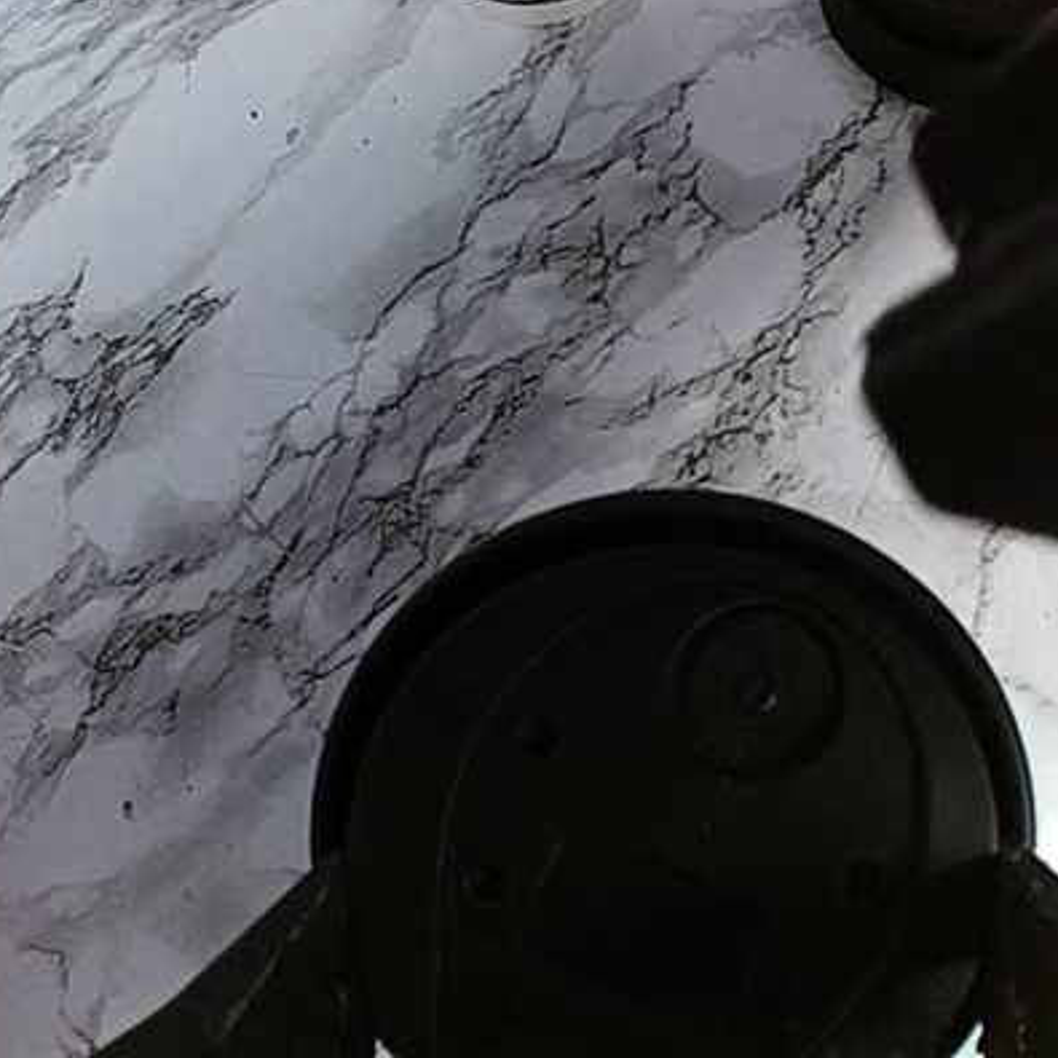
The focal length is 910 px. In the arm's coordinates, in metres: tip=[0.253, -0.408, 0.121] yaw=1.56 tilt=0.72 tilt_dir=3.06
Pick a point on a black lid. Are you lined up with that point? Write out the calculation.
Black lid: pixel (670, 778)
Going straight down, the gripper lands at: (675, 904)
Gap right in the image ≈ -0.001 m
Gap up in the image ≈ 0.016 m
Image right, in the arm's axes = (cos(yaw), sin(yaw)) = (cos(1.56), sin(1.56)) = (0.011, 1.000)
Image up, in the arm's axes = (-sin(yaw), cos(yaw)) = (-1.000, 0.011)
Move = gap right · image right + gap up · image up = -0.001 · (0.011, 1.000) + 0.016 · (-1.000, 0.011) = (-0.016, -0.001) m
New position = tip + move = (0.253, -0.408) + (-0.016, -0.001) = (0.237, -0.409) m
Distance to move = √((-0.016)² + (-0.001)²) = 0.016 m
Lined up (within 0.02 m)? 0.016 < 0.02, so yes
